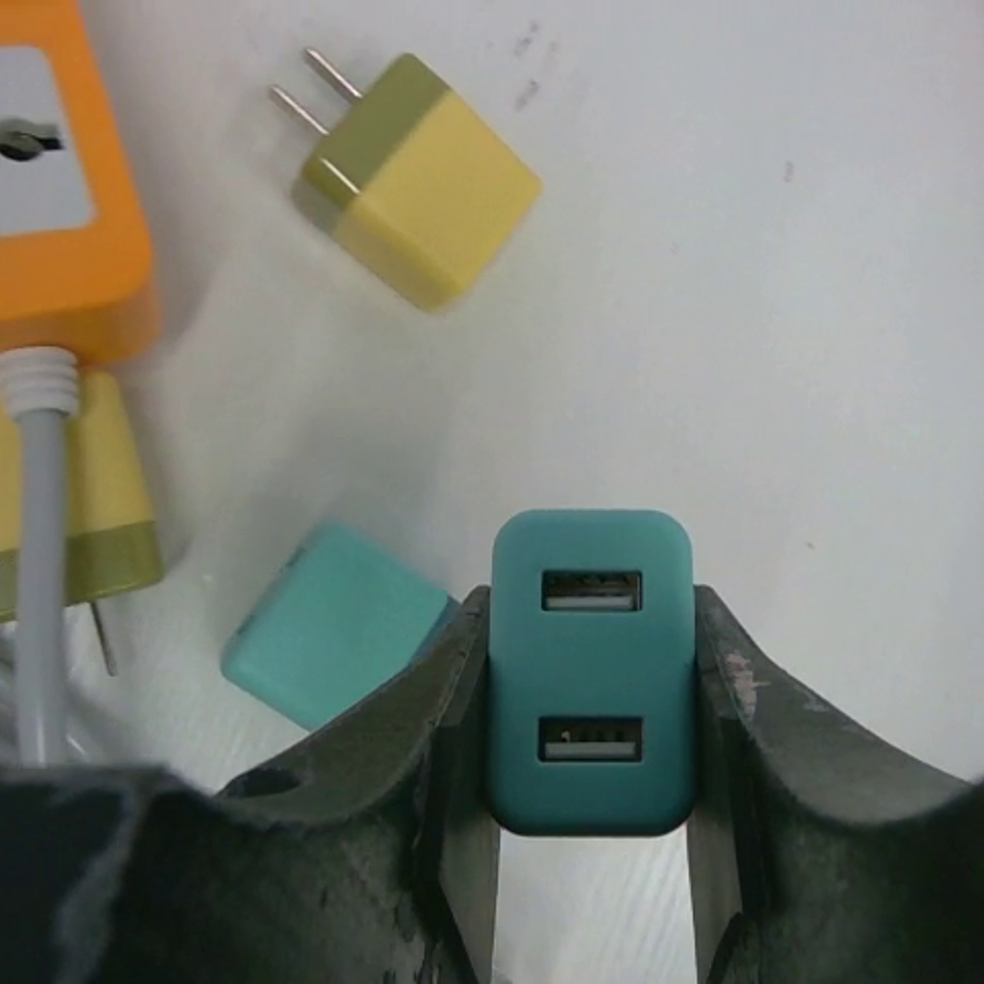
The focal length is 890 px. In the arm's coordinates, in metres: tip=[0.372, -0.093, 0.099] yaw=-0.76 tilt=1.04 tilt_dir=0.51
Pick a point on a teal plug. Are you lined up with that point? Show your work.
Teal plug: at (591, 644)
Going straight down, the gripper lands at: (446, 595)
Gap right in the image ≈ -0.019 m (measured parallel to the ground, though from here the point appears right of the landing spot)
Gap up in the image ≈ -0.003 m
Image right, in the arm's axes = (cos(yaw), sin(yaw)) = (cos(-0.76), sin(-0.76)) = (0.725, -0.689)
Image up, in the arm's axes = (-sin(yaw), cos(yaw)) = (0.689, 0.725)
Move = gap right · image right + gap up · image up = -0.019 · (0.725, -0.689) + (-0.003) · (0.689, 0.725) = (-0.016, 0.011) m
Goal = tip + move = (0.372, -0.093) + (-0.016, 0.011) = (0.356, -0.082) m
Length of the move = √((-0.016)² + 0.011²) = 0.019 m
Lined up (within 0.02 m)? 0.019 < 0.02, so yes
